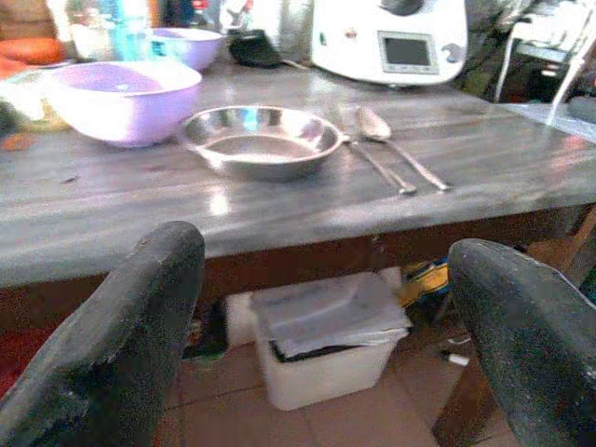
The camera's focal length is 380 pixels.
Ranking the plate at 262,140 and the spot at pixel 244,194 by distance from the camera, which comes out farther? The plate at 262,140.
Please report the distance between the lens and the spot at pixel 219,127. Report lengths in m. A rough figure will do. 0.39 m.
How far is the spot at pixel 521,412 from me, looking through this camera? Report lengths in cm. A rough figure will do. 7 cm.
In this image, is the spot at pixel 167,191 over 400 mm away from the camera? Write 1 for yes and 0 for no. 0
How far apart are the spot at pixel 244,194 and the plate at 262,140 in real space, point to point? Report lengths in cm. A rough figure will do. 10 cm.
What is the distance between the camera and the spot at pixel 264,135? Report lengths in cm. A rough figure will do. 40 cm.
